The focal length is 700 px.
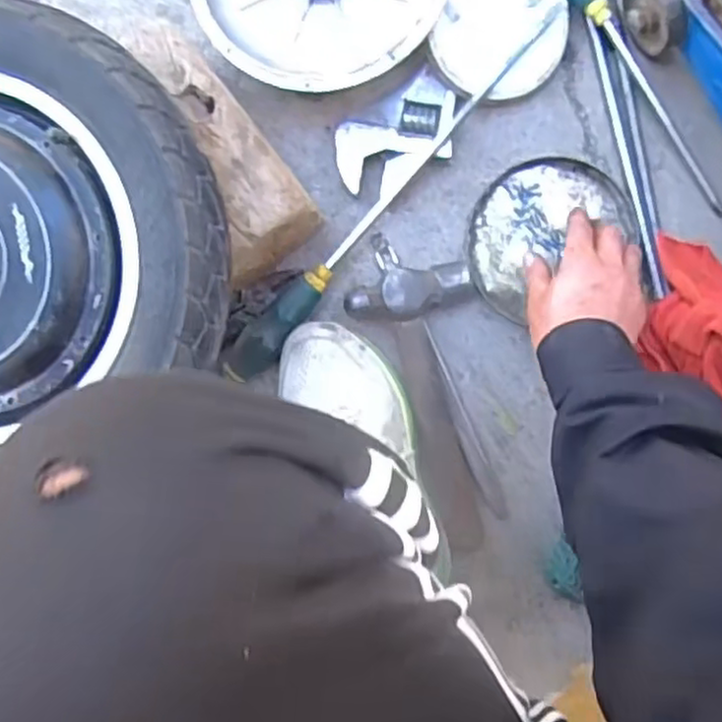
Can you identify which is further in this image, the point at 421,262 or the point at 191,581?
the point at 421,262

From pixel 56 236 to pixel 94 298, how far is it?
0.156 feet

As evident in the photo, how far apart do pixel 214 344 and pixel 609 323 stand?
0.951ft

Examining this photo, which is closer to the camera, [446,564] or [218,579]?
[218,579]

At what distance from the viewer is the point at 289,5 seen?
0.606 metres

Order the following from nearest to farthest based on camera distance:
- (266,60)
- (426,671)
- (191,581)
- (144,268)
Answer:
(191,581), (426,671), (144,268), (266,60)

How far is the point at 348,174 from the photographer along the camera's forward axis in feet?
2.041

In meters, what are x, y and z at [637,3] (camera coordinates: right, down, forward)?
(0.225, -0.289, 0.576)

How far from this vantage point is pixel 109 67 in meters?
0.485

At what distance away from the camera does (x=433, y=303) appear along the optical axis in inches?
24.08

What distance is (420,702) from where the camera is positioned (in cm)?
23.1

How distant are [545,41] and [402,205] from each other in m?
0.178

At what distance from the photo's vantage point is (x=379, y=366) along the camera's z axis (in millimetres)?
616

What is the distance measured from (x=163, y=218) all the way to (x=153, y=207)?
10mm

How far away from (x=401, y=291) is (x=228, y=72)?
262 mm

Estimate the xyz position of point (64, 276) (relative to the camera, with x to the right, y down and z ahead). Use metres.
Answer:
(-0.207, -0.058, 0.502)

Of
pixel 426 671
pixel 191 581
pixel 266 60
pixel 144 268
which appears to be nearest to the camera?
pixel 191 581

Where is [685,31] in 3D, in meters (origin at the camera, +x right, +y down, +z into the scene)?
(0.257, -0.261, 0.560)

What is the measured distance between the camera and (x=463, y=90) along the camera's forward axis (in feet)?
1.985

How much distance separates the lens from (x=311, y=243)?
2.153 feet

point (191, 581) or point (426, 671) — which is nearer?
point (191, 581)

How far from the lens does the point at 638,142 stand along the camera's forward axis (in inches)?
24.16

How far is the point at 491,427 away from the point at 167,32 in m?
0.418
